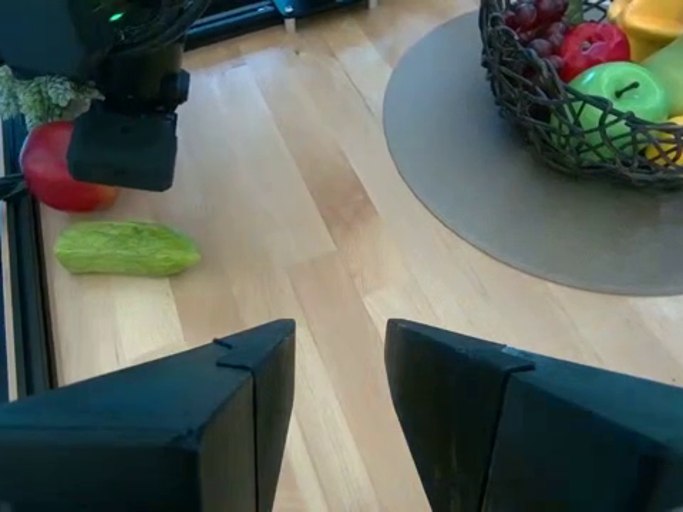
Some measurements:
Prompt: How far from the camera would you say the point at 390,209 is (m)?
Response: 0.416 m

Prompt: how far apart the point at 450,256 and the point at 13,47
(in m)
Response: 0.325 m

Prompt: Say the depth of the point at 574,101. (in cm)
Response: 33.7 cm

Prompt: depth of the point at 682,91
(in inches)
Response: 15.0 in

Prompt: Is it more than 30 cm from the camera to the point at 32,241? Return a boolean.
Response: true

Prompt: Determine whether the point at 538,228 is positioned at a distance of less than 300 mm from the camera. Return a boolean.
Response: false

